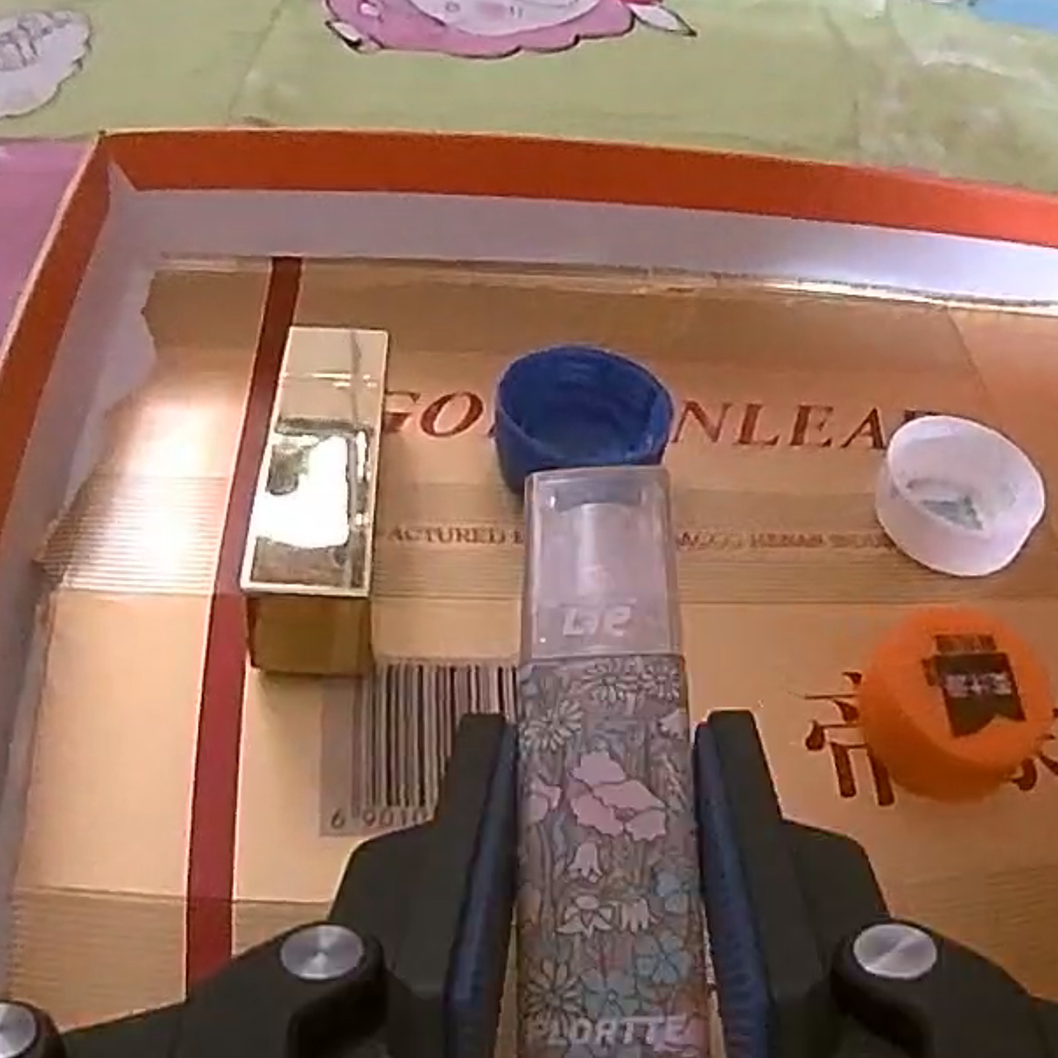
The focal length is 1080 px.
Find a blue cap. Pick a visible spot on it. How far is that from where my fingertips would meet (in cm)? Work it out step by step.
Where the fingertips would meet: at (612, 748), depth ≈ 13.1 cm
Blue cap: at (569, 407), depth ≈ 18.6 cm
Forward = object depth - fingertip depth = 18.6 - 13.1 = 5.5 cm
Right of the fingertips ≈ -0.8 cm
Down from the fingertips ≈ -4.5 cm
Total distance = √(forward² + right² + down²) = √(5.5² + (-0.8)² + (-4.5)²) = 7.2 cm
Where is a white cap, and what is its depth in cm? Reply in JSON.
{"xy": [958, 495], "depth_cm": 18.5}
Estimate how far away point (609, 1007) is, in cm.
10.2
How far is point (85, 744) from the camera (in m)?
0.139
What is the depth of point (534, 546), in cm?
13.6
